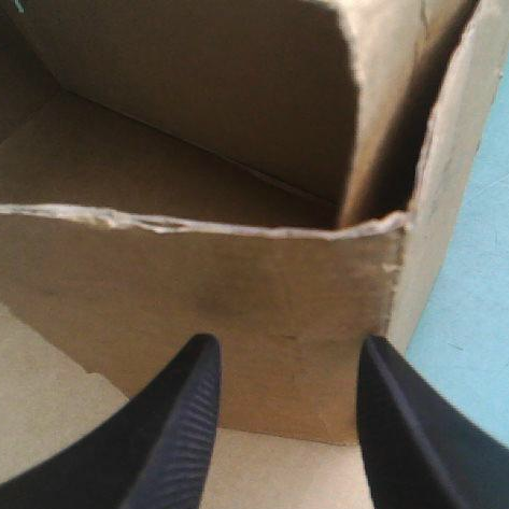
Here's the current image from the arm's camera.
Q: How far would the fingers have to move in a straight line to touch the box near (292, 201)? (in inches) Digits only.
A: 7.0
